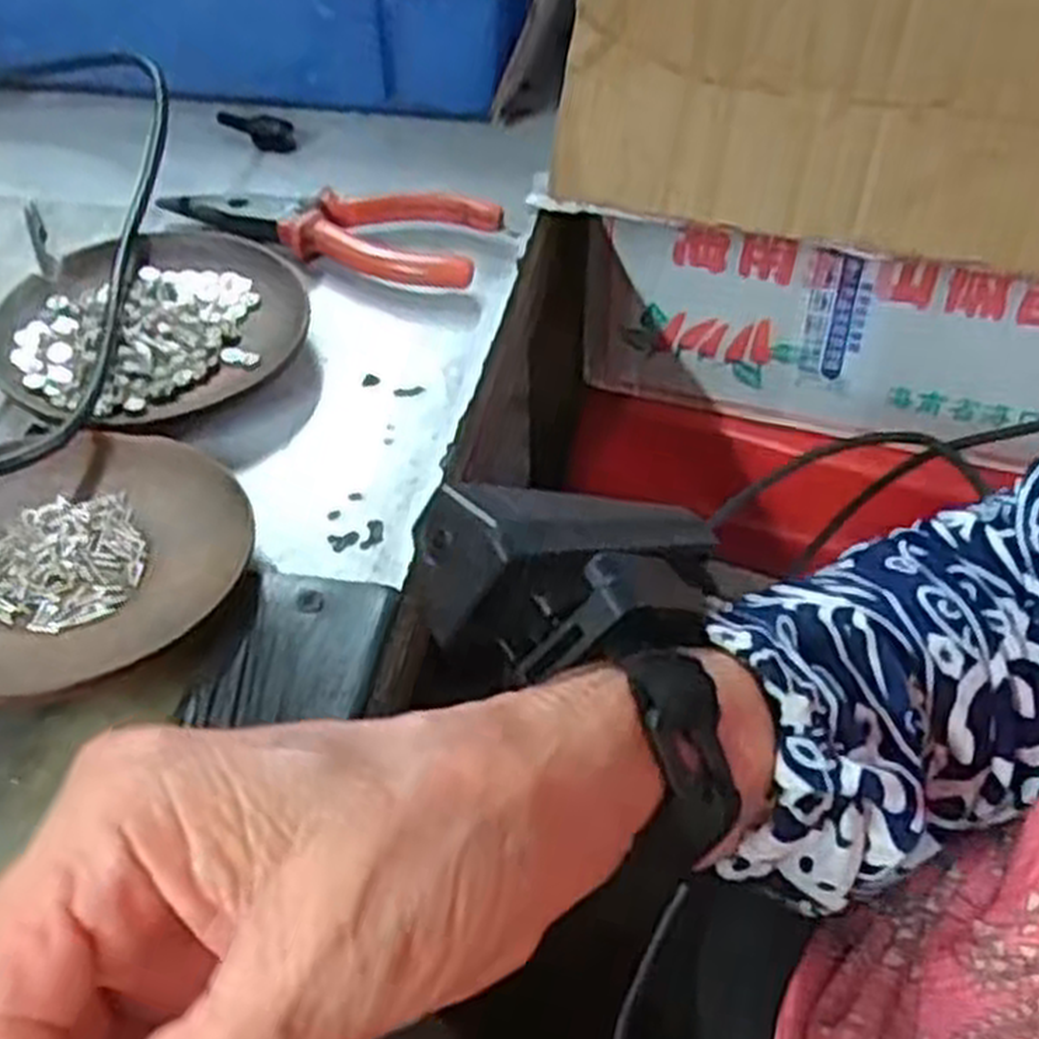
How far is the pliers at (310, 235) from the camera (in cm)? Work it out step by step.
Edge pixels: (159, 206), (503, 213)
True size across the view ≈ 14.6 cm
Size in the image = √((503 - 159)² + (213 - 206)²) = 344 px
Focal length ≈ 1070 px
Depth = focal length · true size / size in the image = 1070 · 14.6 / 344 = 45.4 cm
